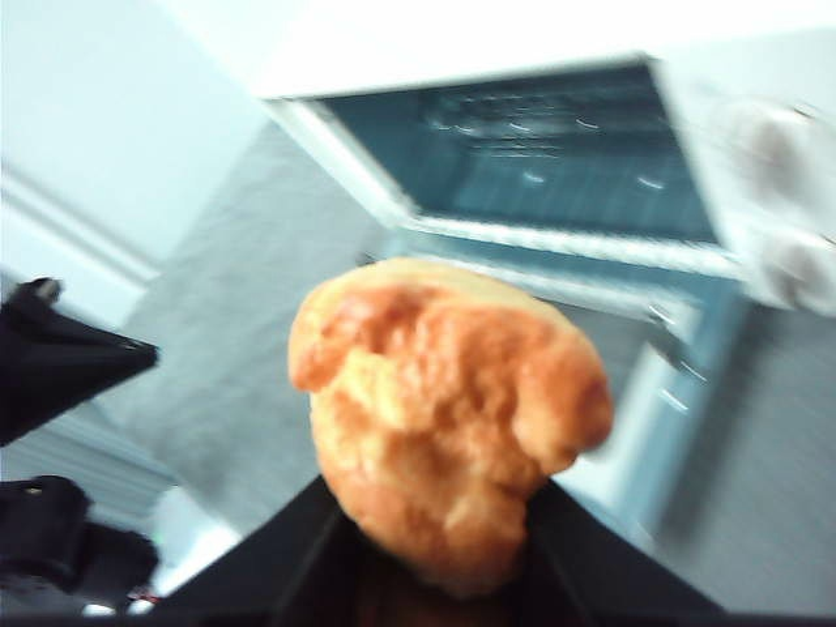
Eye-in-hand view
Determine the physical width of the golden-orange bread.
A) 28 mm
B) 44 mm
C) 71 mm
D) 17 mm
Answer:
B)
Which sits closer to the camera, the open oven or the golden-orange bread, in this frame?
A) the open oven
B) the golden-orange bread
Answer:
B)
